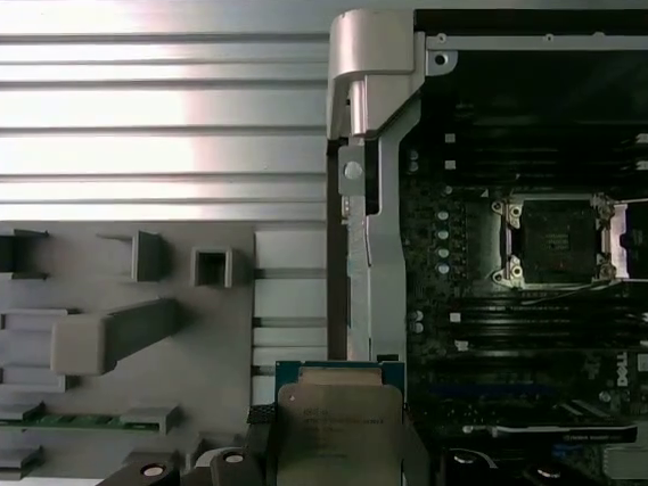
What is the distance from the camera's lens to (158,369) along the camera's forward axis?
0.361 metres

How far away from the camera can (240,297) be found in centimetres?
36.7

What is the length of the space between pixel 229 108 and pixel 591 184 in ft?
0.976

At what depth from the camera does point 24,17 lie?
378 mm

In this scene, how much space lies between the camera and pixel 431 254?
35.4 centimetres

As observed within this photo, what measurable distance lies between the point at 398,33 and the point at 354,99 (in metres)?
0.035

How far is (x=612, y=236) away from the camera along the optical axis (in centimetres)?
34.9

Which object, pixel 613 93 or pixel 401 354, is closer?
pixel 401 354

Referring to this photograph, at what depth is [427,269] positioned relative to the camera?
1.159 feet

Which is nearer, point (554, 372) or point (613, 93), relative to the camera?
point (613, 93)

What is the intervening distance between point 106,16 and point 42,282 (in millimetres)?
232

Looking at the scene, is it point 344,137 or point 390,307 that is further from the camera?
point 344,137

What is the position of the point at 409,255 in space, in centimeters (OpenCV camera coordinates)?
(6.6, 1.0, 35.3)

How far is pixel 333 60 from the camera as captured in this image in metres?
0.221

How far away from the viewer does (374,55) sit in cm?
20.7

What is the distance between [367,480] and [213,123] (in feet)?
1.013

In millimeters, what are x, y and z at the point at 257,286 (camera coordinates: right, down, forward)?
(-54, 36, 372)
